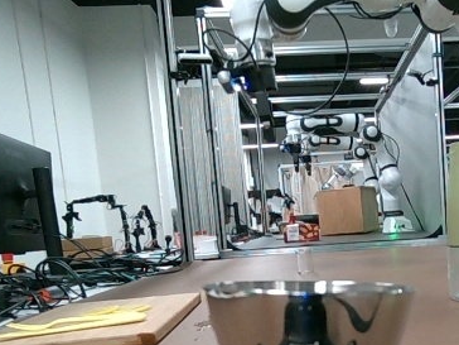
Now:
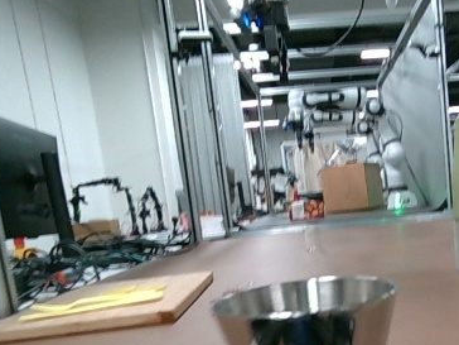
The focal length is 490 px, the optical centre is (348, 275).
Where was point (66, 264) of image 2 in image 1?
[51, 281]
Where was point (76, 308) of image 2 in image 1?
[54, 328]
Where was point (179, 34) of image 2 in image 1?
[179, 56]
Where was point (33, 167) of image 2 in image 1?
[24, 182]
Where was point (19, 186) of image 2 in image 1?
[9, 200]
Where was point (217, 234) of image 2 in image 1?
[210, 254]
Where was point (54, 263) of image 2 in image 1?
[40, 280]
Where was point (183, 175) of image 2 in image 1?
[178, 194]
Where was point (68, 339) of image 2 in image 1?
out of view
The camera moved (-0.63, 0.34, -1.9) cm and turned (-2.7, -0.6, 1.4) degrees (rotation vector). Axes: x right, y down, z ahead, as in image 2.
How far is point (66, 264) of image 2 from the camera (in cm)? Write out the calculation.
Match in image 1: (51, 281)
Lens distortion: small
With the camera's turn undone = (51, 281) rotated by (2.7, 0.6, -1.4) degrees = (58, 265)
Shift in x = 58 - 66 = -8 px, too small to triangulate
Depth by eye: about 118.9 cm
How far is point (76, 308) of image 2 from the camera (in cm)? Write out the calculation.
Match in image 1: (54, 328)
Lens distortion: small
With the camera's turn undone = (54, 328) rotated by (2.7, 0.6, -1.4) degrees = (63, 312)
Shift in x = 63 - 76 = -13 px
Pixels from centre = 63 - 348 = -285 px
Depth = (focal length * move right - pixels from centre * move ahead) / shift = (490 * (-0.63) - (-285) * (-1.9)) / (-13) = (-308.7 - 541.5) / (-13) = -850.2 / (-13) = 65.4 cm
